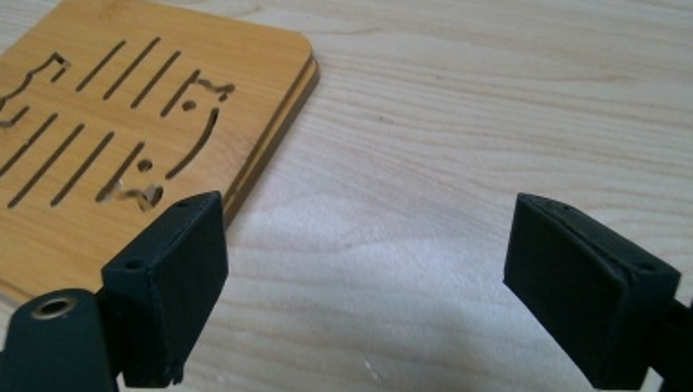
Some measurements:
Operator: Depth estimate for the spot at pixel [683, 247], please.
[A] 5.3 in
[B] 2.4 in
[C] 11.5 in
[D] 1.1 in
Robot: [A]
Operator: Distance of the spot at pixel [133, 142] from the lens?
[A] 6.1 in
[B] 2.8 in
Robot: [A]
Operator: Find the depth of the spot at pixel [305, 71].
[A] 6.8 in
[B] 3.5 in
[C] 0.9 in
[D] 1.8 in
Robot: [A]
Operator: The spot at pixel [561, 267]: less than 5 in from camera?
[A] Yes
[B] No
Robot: [A]
